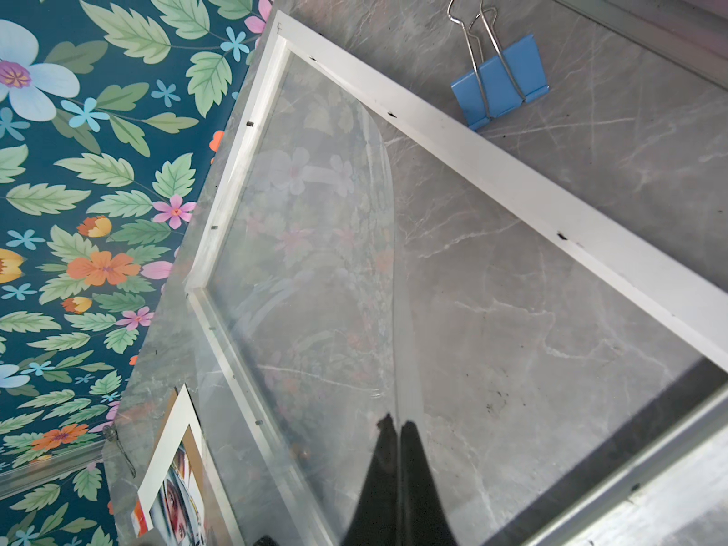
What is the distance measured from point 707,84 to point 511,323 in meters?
0.148

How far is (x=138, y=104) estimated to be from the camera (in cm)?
39.8

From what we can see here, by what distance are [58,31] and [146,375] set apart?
513mm

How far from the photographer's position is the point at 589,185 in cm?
15.9

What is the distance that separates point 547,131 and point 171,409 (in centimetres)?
64.1

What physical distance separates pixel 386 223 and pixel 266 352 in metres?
0.215

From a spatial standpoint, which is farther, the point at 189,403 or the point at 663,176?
the point at 189,403

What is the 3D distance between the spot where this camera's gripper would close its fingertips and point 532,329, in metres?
0.127

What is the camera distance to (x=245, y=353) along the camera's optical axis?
399 mm

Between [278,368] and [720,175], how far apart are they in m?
0.373

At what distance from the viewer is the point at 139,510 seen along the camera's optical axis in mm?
649

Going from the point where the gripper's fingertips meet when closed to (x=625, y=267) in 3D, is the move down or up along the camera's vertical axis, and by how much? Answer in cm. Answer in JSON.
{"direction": "up", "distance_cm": 5.0}

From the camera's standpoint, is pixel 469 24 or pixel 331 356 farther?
pixel 331 356

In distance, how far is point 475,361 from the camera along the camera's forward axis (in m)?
0.203

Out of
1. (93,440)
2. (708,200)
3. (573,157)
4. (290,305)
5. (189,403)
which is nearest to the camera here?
(708,200)

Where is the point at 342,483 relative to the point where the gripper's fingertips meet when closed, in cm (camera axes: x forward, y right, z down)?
(19.6, -2.7, 13.4)

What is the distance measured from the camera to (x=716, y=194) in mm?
126

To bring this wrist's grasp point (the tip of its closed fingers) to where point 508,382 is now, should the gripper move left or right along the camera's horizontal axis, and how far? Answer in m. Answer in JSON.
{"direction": "right", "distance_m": 0.083}

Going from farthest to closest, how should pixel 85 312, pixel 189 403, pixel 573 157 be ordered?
pixel 85 312
pixel 189 403
pixel 573 157

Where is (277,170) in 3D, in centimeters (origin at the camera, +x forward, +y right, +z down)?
(35.1, -9.3, -10.7)

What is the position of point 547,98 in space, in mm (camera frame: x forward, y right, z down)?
(173, 112, -99)

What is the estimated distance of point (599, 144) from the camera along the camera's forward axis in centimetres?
15.6

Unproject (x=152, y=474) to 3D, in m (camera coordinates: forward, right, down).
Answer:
(0.603, -0.372, 0.337)

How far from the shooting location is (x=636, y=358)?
146mm

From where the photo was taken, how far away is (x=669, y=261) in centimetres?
12.1

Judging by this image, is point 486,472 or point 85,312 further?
point 85,312

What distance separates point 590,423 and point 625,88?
17.4cm
